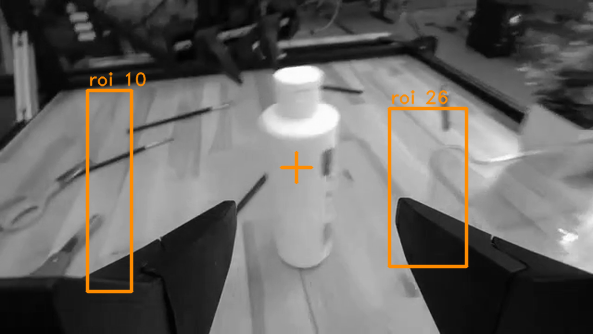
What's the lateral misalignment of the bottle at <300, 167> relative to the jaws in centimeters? left: 0.8 centimetres
